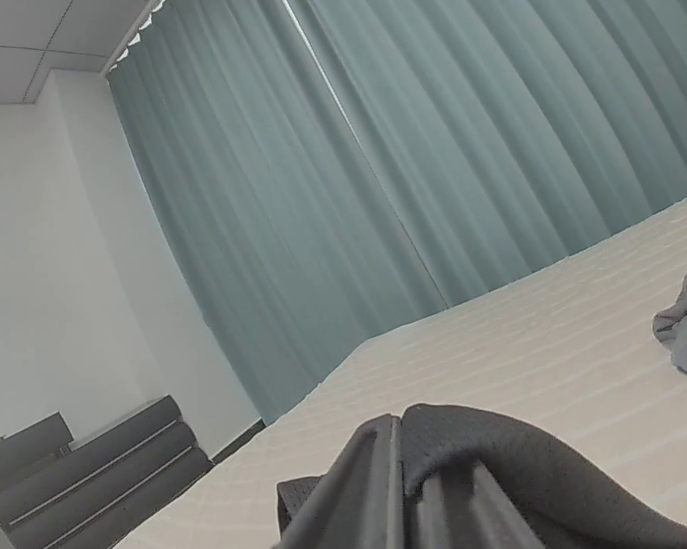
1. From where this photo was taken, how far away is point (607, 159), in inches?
The estimated depth of point (607, 159) from the camera is 51.7 inches.
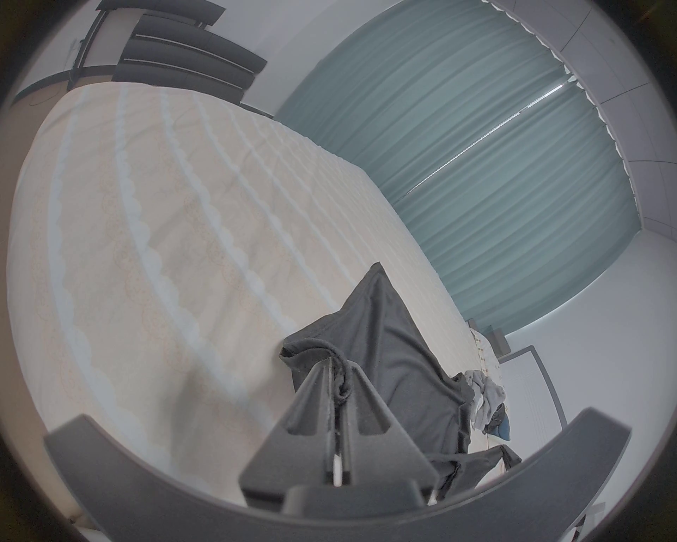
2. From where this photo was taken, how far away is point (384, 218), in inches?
The estimated depth of point (384, 218) from the camera is 30.4 inches.
